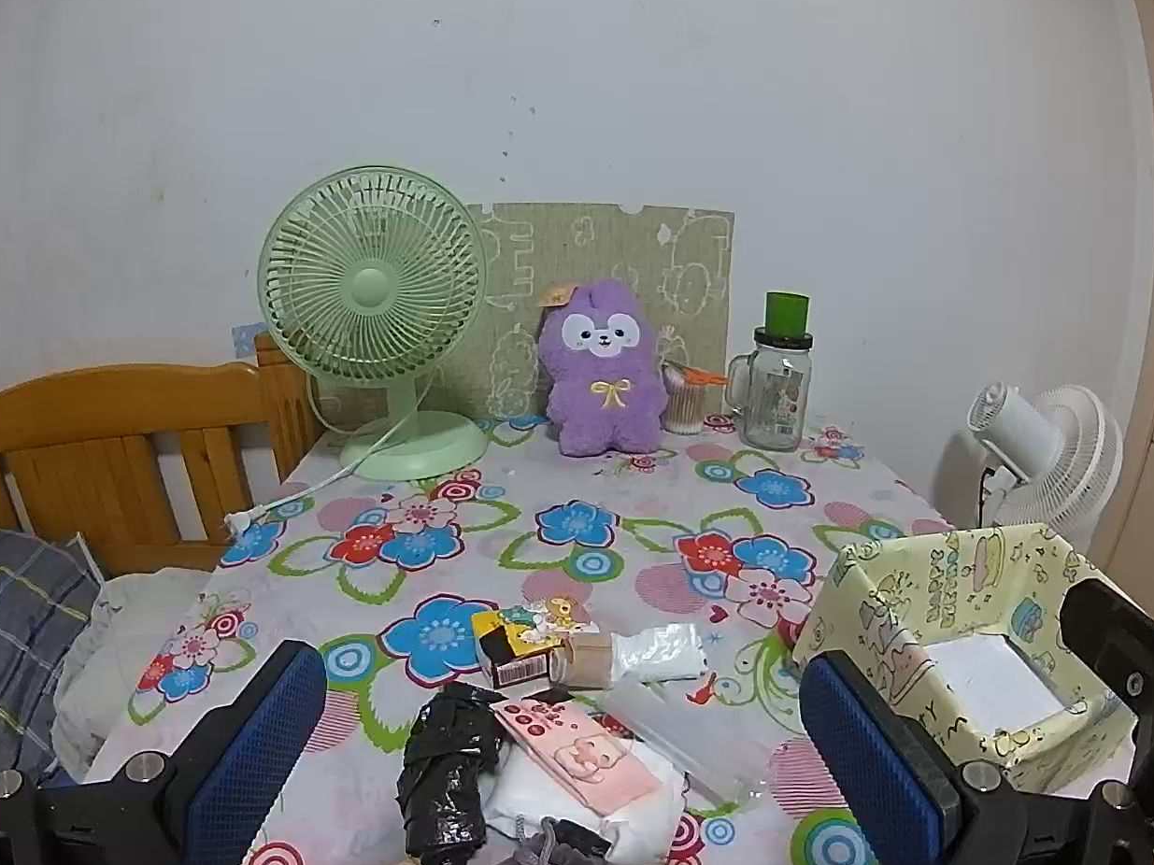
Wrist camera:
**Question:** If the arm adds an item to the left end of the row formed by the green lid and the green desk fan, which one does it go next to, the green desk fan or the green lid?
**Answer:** The green desk fan.

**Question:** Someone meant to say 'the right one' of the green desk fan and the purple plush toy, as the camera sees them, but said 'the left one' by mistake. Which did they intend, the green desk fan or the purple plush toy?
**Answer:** The purple plush toy.

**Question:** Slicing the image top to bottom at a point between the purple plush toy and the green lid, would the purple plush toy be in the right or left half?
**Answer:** Left.

